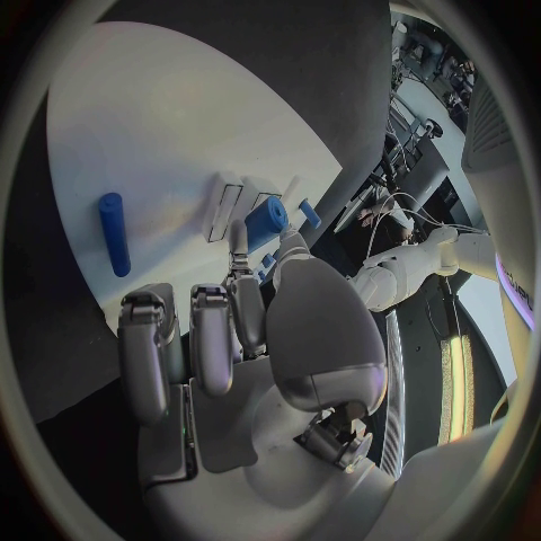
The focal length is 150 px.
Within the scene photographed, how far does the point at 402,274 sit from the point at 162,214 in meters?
0.445

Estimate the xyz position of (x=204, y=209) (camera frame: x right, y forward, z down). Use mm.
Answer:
(-54, 123, -42)

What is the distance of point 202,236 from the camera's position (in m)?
0.145

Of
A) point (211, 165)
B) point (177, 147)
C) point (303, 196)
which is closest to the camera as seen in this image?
point (177, 147)

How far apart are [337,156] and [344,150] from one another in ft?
0.071

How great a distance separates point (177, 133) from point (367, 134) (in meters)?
0.362

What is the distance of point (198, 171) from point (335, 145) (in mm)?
209

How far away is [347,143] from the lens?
0.212 meters

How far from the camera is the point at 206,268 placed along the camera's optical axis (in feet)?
0.643

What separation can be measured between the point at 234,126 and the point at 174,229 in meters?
0.081

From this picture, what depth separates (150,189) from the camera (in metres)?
0.076

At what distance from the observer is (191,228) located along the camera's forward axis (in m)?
0.127

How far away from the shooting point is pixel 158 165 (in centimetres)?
7.0

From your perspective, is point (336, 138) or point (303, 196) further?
point (303, 196)

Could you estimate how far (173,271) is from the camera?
14.8cm

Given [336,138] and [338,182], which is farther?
[338,182]

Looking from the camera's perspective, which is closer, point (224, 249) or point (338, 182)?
point (224, 249)

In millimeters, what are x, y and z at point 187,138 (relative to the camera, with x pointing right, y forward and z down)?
(-48, 72, -64)

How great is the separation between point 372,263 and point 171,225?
394mm

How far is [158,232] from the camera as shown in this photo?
10.2cm

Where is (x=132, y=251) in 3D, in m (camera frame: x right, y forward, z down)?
(-0.106, 0.093, -0.011)

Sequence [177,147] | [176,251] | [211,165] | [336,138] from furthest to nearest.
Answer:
1. [336,138]
2. [176,251]
3. [211,165]
4. [177,147]

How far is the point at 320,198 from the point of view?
1.018 ft
